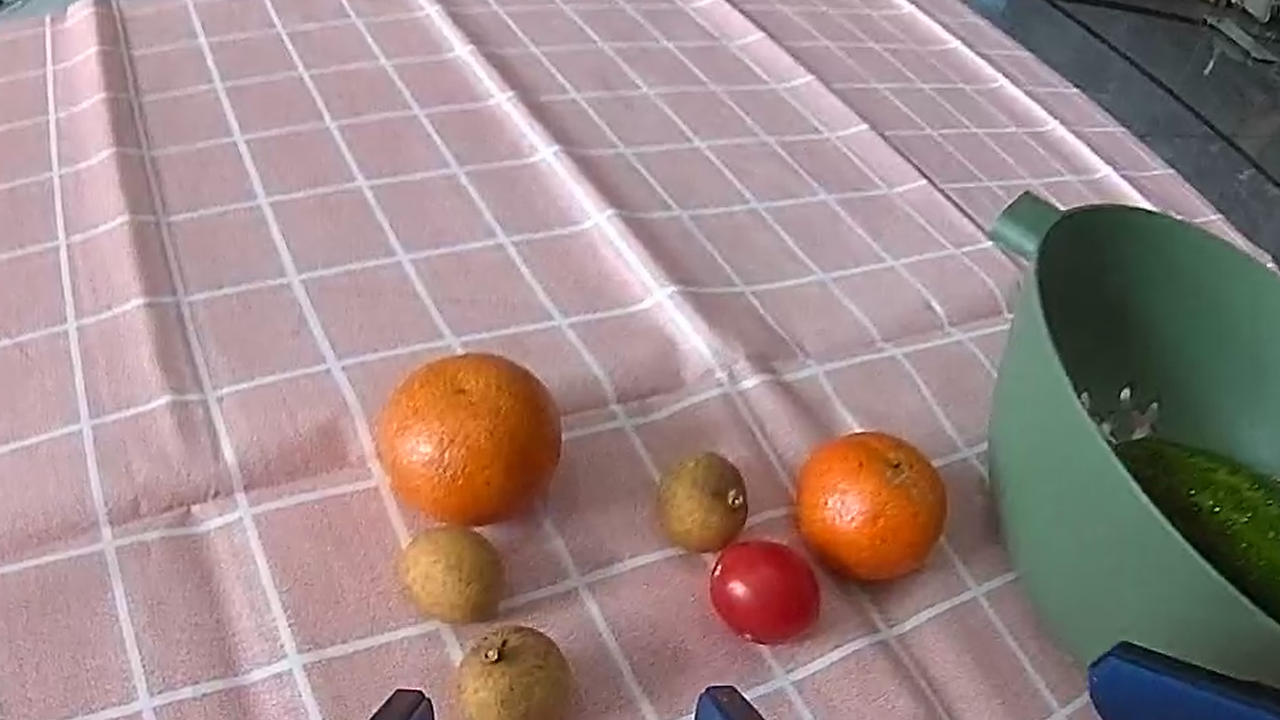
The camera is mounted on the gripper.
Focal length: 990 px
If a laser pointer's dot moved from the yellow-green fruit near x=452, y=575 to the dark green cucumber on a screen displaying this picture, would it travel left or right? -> Right
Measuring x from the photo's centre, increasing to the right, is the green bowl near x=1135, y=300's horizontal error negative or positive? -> Positive
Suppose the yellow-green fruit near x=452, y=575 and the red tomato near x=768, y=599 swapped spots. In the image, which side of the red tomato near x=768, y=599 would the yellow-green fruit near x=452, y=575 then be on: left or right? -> Right
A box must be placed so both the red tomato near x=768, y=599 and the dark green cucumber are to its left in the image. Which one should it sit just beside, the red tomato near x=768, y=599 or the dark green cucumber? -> The dark green cucumber
